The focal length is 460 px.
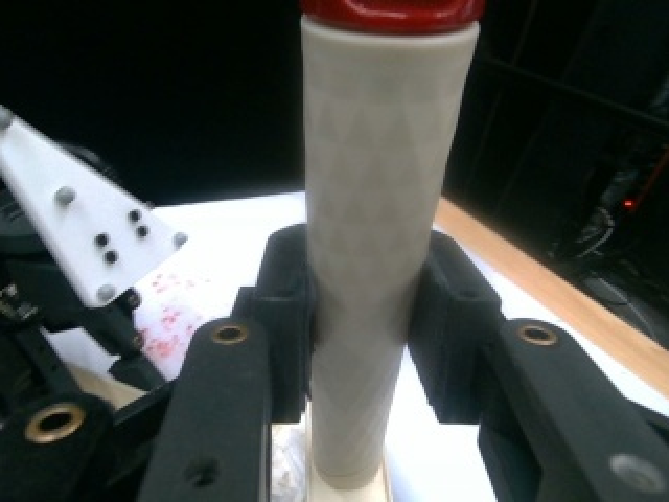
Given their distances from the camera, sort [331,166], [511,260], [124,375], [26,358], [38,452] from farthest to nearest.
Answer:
[511,260], [124,375], [26,358], [331,166], [38,452]

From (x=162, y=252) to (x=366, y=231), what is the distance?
5.30 inches

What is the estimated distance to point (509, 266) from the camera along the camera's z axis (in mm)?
502

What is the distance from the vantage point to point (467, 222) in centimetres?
57.2

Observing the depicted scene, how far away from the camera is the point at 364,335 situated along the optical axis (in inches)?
3.71

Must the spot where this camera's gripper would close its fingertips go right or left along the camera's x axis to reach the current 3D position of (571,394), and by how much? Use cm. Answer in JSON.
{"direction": "right", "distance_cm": 2.6}

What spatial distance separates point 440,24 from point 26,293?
18.4 centimetres

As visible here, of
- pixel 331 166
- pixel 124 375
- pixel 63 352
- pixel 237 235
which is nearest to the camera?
pixel 331 166

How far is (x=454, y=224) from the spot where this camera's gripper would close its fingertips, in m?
0.47

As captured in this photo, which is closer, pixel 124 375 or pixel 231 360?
pixel 231 360

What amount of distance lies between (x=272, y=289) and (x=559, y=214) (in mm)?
1549

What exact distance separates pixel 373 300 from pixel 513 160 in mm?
1343

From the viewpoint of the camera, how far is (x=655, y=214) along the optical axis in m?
1.64

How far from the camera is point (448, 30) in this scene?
0.06m

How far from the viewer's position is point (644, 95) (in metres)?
1.59

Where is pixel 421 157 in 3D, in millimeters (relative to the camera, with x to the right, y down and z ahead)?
(14, -15, 73)

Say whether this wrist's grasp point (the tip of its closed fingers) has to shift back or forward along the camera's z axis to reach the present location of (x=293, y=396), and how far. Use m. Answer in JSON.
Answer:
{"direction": "back", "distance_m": 0.030}

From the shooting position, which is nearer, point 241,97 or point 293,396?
point 293,396

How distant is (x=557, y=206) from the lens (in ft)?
4.65

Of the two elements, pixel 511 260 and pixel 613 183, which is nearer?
pixel 511 260

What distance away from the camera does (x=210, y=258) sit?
15.35 inches

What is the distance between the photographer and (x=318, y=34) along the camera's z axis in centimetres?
6.4

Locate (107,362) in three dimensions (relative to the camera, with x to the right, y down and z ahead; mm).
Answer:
(-143, 70, 280)

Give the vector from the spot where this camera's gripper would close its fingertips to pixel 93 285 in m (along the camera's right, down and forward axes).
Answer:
(-0.092, 0.004, 0.046)

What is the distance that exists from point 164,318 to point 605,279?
1868mm

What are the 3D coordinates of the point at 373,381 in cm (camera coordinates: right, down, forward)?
(0.9, 3.0, 10.5)

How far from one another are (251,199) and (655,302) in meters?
1.69
